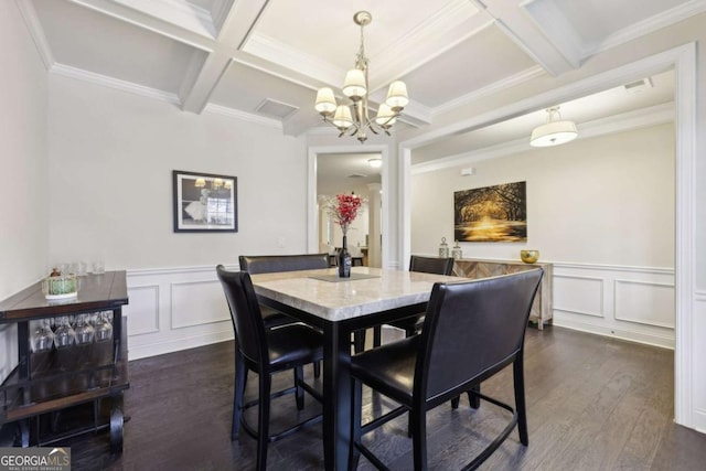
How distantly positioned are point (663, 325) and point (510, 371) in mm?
1997

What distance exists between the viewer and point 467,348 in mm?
1261

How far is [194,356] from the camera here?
3.01m

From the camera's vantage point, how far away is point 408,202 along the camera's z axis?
3.85 meters

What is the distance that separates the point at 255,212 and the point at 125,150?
1.36m

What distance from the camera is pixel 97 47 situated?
2.35 meters

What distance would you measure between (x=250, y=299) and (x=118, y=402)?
43.3 inches

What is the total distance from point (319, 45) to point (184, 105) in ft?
5.30

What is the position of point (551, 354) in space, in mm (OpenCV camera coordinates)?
(1941, 1168, 3072)

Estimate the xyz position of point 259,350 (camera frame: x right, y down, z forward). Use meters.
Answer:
(-0.43, 0.53, 1.44)

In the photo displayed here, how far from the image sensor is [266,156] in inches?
149

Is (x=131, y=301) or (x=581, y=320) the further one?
(x=581, y=320)

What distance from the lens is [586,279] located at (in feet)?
12.7

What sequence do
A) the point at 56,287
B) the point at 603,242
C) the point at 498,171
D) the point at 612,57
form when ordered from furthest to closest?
the point at 498,171 > the point at 603,242 > the point at 612,57 > the point at 56,287

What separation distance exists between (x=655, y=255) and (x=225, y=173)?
4737 millimetres

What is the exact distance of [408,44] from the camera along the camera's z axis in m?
2.24

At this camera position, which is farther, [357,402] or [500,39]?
[500,39]

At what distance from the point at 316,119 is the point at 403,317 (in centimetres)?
268

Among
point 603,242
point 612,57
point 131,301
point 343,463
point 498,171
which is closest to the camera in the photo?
point 343,463

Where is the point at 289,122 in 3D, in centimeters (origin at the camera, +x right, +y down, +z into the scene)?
(-75, -132, 369)

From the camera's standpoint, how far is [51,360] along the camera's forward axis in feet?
5.89

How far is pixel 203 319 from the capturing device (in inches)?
132

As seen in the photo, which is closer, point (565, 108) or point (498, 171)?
point (565, 108)
